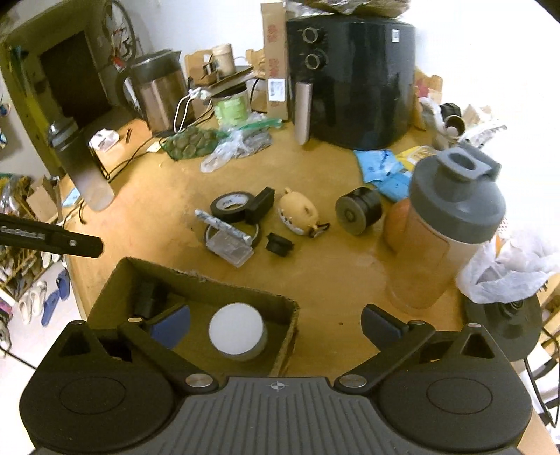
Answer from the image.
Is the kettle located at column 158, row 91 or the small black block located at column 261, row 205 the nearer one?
small black block
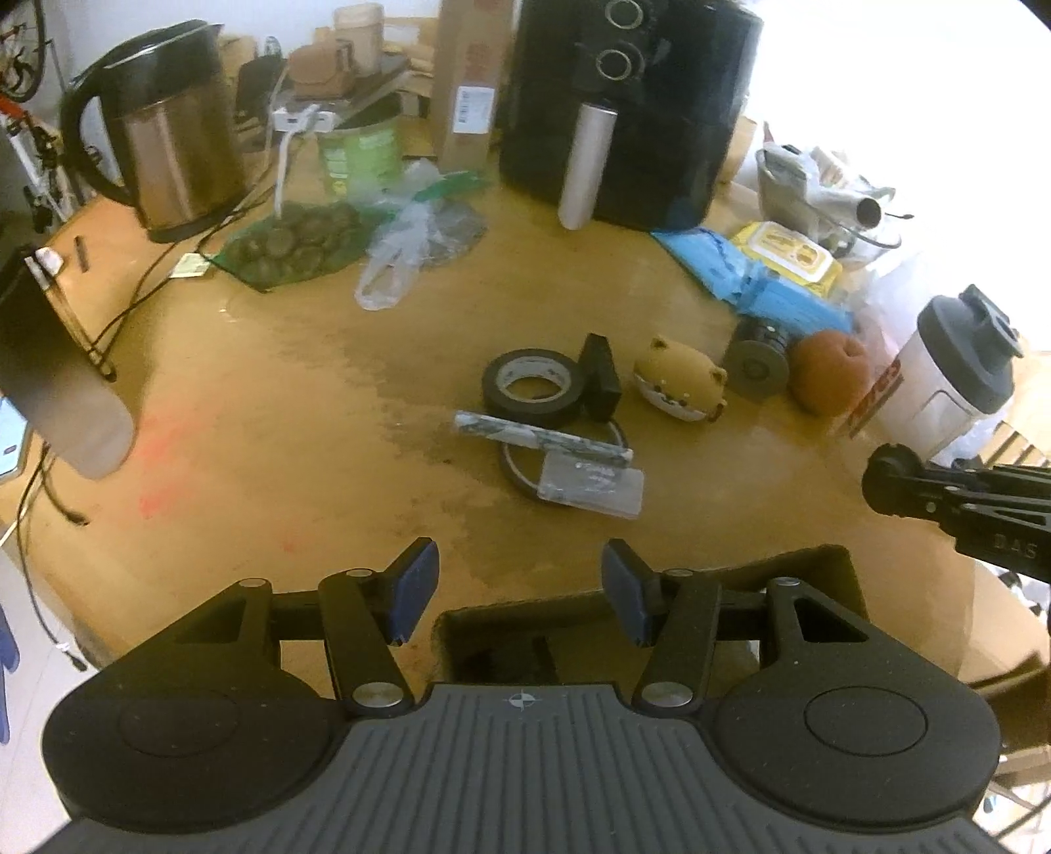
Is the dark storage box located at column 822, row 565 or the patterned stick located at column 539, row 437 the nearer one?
dark storage box
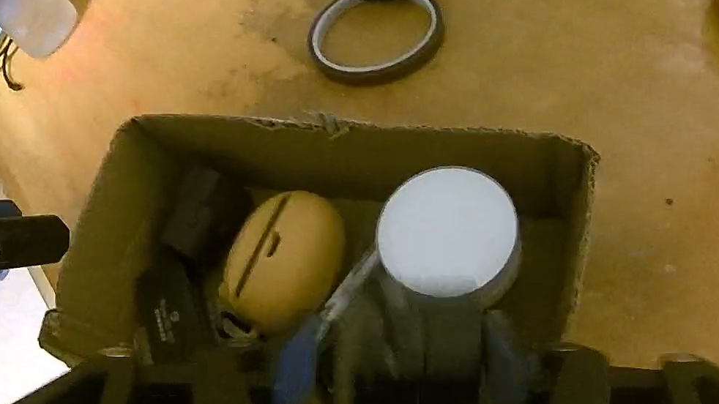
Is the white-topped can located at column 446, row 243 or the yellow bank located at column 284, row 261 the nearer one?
white-topped can
